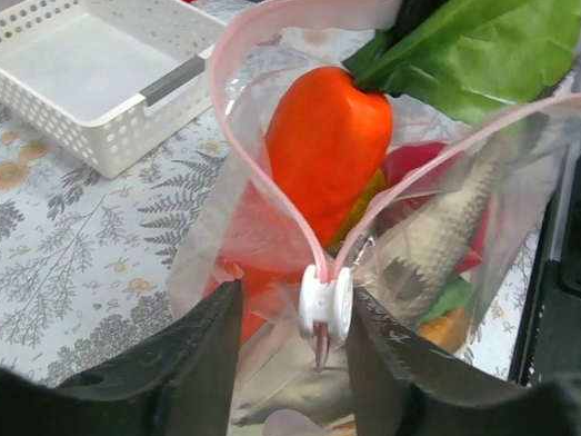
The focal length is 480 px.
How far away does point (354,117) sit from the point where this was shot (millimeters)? 159 millimeters.
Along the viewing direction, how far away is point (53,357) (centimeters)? 38.6 centimeters.
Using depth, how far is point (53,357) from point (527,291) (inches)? 16.6 inches.
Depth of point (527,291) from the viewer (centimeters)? 44.3 centimeters.
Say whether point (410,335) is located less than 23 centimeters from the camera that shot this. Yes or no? Yes.
